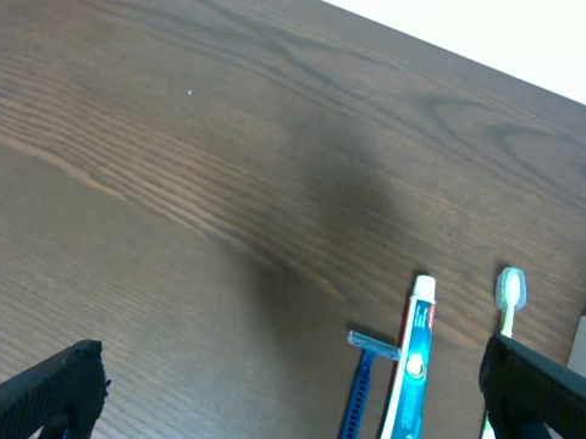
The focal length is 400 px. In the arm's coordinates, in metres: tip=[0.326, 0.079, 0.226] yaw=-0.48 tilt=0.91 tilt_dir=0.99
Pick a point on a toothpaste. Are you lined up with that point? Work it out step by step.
Toothpaste: pixel (416, 357)
Where the gripper would land, going straight down: (244, 393)
Error right in the picture ≈ 0.134 m
Error up in the picture ≈ 0.027 m
Picture right, in the arm's axes = (cos(yaw), sin(yaw)) = (cos(-0.48), sin(-0.48)) = (0.887, -0.462)
Picture up, in the arm's axes = (-sin(yaw), cos(yaw)) = (0.462, 0.887)
Move = error right * picture right + error up * picture up = 0.134 * (0.887, -0.462) + 0.027 * (0.462, 0.887) = (0.131, -0.038) m
Goal = tip + move = (0.326, 0.079) + (0.131, -0.038) = (0.457, 0.041) m
Length of the move = sqrt(0.131^2 + (-0.038)^2) = 0.136 m
Lined up (within 0.02 m)? 0.136 >= 0.02, so no
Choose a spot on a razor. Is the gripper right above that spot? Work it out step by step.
Razor: pixel (361, 389)
Where the gripper would land, going straight down: (244, 393)
Error right in the picture ≈ 0.092 m
Error up in the picture ≈ 0.004 m
Picture right, in the arm's axes = (cos(yaw), sin(yaw)) = (cos(-0.48), sin(-0.48)) = (0.887, -0.462)
Picture up, in the arm's axes = (-sin(yaw), cos(yaw)) = (0.462, 0.887)
Move = error right * picture right + error up * picture up = 0.092 * (0.887, -0.462) + 0.004 * (0.462, 0.887) = (0.083, -0.039) m
Goal = tip + move = (0.326, 0.079) + (0.083, -0.039) = (0.409, 0.040) m
Length of the move = sqrt(0.083^2 + (-0.039)^2) = 0.092 m
Lined up (within 0.02 m)? 0.092 >= 0.02, so no
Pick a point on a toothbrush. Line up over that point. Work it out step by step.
Toothbrush: pixel (510, 299)
Where the gripper would land, going straight down: (244, 393)
Error right in the picture ≈ 0.225 m
Error up in the picture ≈ 0.077 m
Picture right, in the arm's axes = (cos(yaw), sin(yaw)) = (cos(-0.48), sin(-0.48)) = (0.887, -0.462)
Picture up, in the arm's axes = (-sin(yaw), cos(yaw)) = (0.462, 0.887)
Move = error right * picture right + error up * picture up = 0.225 * (0.887, -0.462) + 0.077 * (0.462, 0.887) = (0.235, -0.036) m
Goal = tip + move = (0.326, 0.079) + (0.235, -0.036) = (0.561, 0.043) m
Length of the move = sqrt(0.235^2 + (-0.036)^2) = 0.238 m
Lined up before the move (within 0.02 m)? 0.238 >= 0.02, so no
